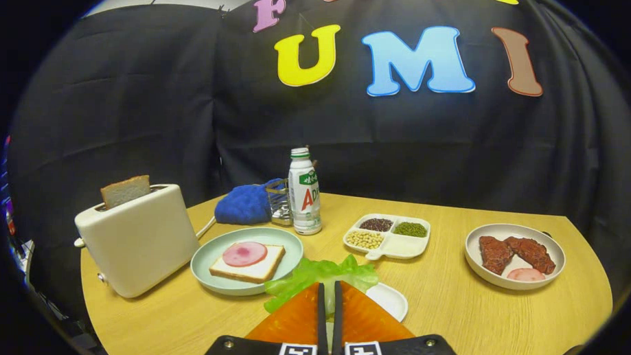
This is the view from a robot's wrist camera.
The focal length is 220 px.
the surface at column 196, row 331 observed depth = 19.1 centimetres
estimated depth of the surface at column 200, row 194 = 116.6 centimetres
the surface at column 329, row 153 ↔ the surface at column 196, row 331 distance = 75.9 centimetres
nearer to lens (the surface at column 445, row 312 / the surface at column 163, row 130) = the surface at column 445, row 312
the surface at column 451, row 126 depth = 59.6 centimetres
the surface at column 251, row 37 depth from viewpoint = 92.9 centimetres
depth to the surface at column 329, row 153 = 84.3 centimetres
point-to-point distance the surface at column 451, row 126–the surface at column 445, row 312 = 61.3 centimetres
